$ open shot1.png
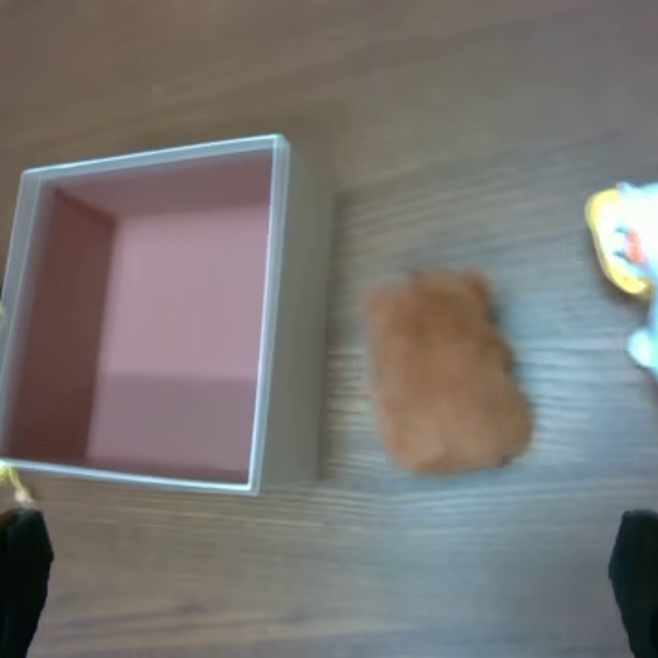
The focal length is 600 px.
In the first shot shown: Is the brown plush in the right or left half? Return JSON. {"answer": "right"}
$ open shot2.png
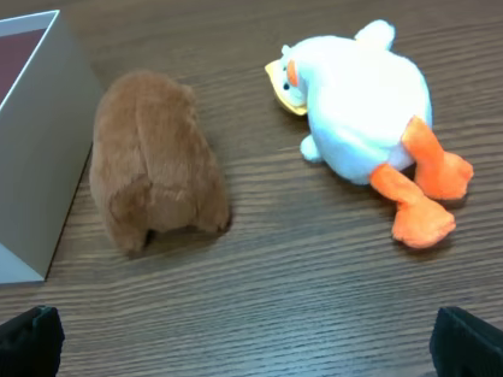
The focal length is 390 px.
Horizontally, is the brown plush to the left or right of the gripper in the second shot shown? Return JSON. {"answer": "left"}
